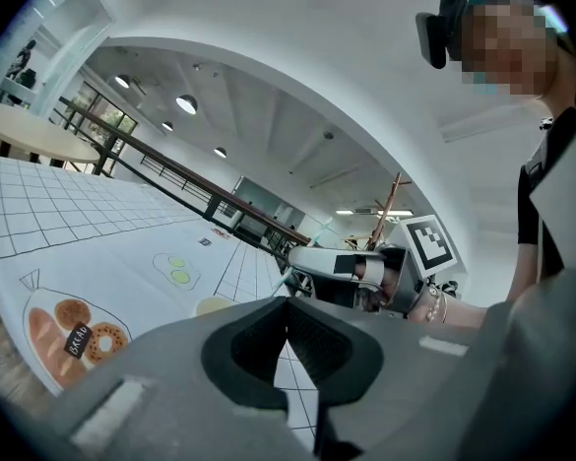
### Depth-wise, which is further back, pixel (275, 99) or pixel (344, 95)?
Pixel (275, 99).

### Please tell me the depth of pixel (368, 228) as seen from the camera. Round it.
Roughly 5.5 metres.

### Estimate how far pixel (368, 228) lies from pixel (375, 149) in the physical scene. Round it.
Roughly 4.9 metres.

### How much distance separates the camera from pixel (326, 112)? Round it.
Roughly 1.2 metres.

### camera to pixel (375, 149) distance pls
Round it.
Roughly 1.3 metres.

